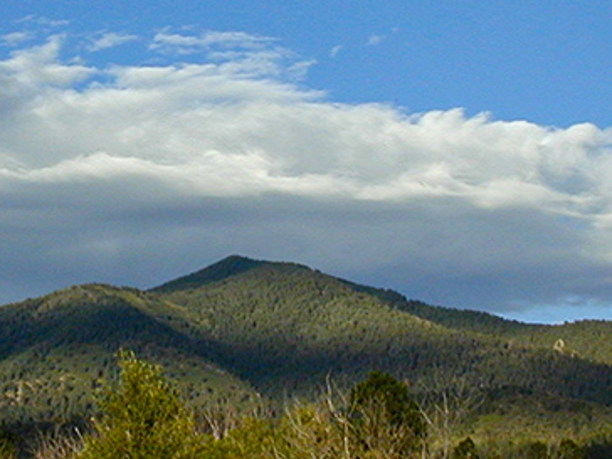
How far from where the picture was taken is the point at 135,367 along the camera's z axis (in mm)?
33226

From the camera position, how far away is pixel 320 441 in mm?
34652

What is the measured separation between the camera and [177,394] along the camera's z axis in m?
35.2

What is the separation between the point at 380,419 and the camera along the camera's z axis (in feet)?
126

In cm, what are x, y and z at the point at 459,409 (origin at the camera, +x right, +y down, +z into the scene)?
(462, 549, 3587)

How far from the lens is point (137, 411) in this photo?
33.2m

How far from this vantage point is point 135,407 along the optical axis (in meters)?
33.2

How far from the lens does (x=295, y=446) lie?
3537cm

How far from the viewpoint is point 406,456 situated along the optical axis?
1391 inches

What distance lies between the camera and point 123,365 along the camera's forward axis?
3334cm
